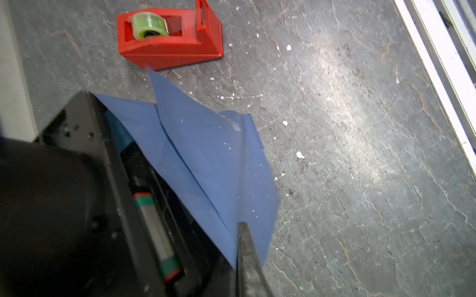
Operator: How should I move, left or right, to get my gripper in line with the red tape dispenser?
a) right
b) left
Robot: b
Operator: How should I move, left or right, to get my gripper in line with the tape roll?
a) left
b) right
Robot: a
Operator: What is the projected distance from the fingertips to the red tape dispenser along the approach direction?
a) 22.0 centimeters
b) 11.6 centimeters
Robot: a
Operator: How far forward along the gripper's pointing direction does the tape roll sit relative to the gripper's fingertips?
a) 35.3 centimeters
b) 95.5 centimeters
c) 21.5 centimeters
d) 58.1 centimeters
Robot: c
